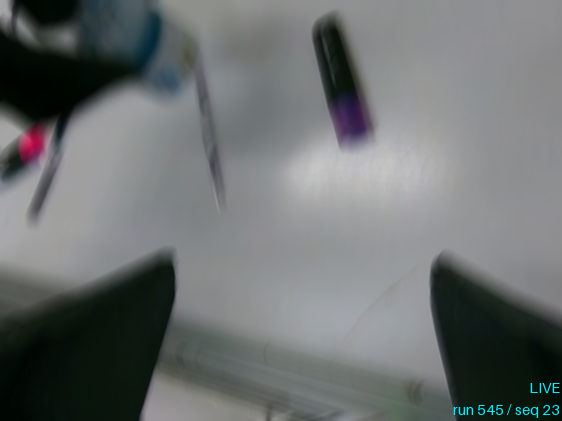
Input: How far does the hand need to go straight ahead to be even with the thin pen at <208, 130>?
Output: roughly 27.1 cm
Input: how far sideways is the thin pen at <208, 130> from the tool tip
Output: left by 10.8 cm
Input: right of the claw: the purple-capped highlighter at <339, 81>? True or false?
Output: true
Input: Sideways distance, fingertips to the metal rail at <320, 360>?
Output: right by 0.7 cm
